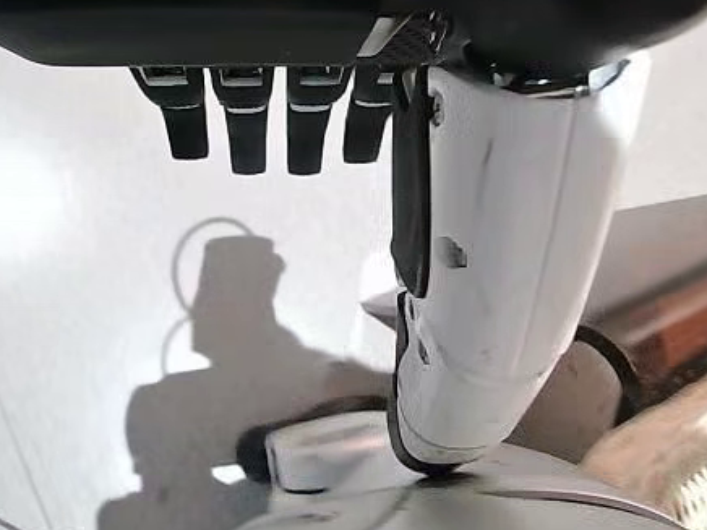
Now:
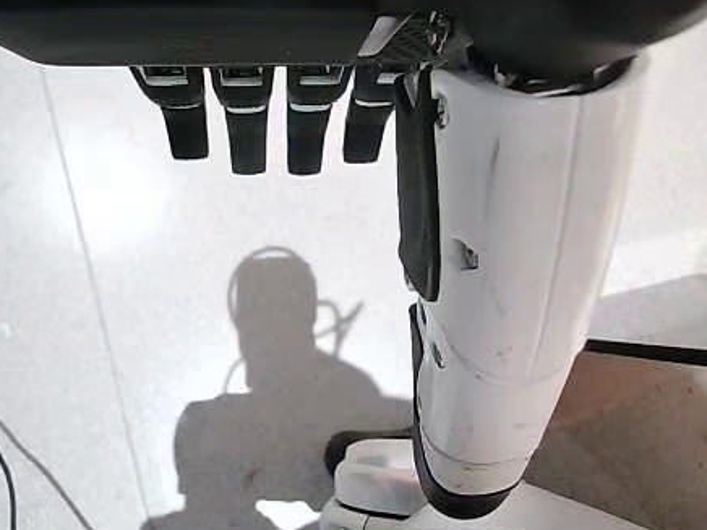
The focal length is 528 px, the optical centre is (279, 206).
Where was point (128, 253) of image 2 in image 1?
[4, 289]
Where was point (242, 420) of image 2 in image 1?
[149, 439]
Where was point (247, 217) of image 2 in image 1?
[129, 232]
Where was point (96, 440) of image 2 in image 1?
out of view
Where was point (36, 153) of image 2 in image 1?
out of view
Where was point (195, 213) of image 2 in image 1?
[72, 235]
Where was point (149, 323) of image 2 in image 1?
[38, 358]
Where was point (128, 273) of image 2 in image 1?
[7, 309]
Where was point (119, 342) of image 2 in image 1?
[6, 385]
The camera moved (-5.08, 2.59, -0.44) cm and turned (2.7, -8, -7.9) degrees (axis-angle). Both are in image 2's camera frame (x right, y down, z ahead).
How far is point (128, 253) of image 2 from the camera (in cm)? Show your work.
Same point in image 1: (4, 289)
Lens distortion: small
Without the rotation = (4, 289) rotated by (-2.7, 8, 7.9) degrees = (81, 277)
Disparity in x = 81 − 128 = -47 px
Pixels from centre = 81 − 279 = -198 px
Depth = (focal length × move right − pixels from centre × move ahead) / disparity = (528 × (-5.08) − (-198) × (-0.44)) / (-47) = (-2682.24 − 87.12) / (-47) = -2769.36 / (-47) = 58.9 cm
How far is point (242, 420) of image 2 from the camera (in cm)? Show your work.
Same point in image 1: (149, 439)
Lens distortion: small
Without the rotation = (149, 439) rotated by (-2.7, 8, 7.9) degrees = (191, 447)
Disparity in x = 191 − 242 = -51 px
Pixels from centre = 191 − 279 = -88 px
Depth = (focal length × move right − pixels from centre × move ahead) / disparity = (528 × (-5.08) − (-88) × (-0.44)) / (-51) = (-2682.24 − 38.72) / (-51) = -2720.96 / (-51) = 53.4 cm
